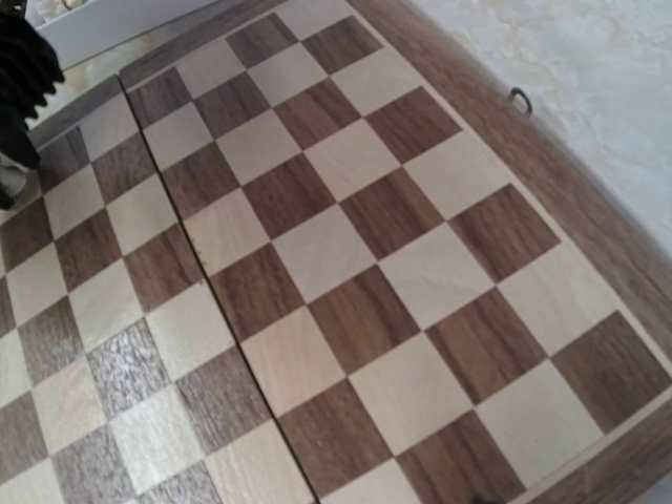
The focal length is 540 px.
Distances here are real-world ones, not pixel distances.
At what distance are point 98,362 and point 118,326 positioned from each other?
17 mm

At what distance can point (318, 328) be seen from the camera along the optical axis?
0.186 metres

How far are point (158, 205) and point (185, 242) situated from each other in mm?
25

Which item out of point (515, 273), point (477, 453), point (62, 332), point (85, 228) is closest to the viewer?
point (477, 453)

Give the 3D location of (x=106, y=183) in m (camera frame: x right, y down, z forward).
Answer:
(-0.104, -0.032, 0.237)

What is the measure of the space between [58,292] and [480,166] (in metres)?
0.184

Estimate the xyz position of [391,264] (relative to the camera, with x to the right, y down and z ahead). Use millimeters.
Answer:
(22, 4, 192)

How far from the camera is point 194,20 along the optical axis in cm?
31.8

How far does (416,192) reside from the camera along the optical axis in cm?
20.2

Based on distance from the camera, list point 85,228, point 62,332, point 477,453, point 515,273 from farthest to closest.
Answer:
point 85,228 → point 62,332 → point 515,273 → point 477,453

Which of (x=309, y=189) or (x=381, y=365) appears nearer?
(x=381, y=365)

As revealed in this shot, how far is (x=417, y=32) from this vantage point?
0.240 meters

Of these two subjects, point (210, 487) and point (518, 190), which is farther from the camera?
point (518, 190)

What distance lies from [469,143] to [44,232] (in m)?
0.194

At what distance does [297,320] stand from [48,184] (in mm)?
152

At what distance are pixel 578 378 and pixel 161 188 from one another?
0.182m

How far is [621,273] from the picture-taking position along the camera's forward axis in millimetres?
173

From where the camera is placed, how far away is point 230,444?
0.174 m

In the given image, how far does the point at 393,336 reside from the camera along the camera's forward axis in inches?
7.08

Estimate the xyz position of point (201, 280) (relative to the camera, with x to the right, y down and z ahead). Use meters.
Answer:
(-0.050, 0.011, 0.204)

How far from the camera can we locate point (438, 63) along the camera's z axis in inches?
9.02

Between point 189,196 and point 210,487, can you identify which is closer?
point 210,487

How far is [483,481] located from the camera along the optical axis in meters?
0.154
